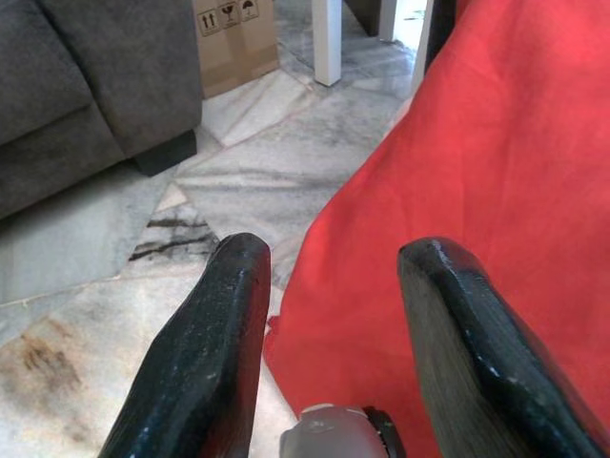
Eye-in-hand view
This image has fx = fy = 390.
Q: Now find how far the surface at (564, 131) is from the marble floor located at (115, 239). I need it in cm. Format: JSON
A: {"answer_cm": 74.0}
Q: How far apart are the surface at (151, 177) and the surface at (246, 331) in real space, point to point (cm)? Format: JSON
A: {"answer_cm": 85.3}
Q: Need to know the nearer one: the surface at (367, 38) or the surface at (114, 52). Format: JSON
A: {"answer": "surface at (114, 52)"}
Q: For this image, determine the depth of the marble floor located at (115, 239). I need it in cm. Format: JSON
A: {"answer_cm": 74.9}
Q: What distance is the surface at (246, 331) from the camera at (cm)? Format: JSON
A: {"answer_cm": 6.5}
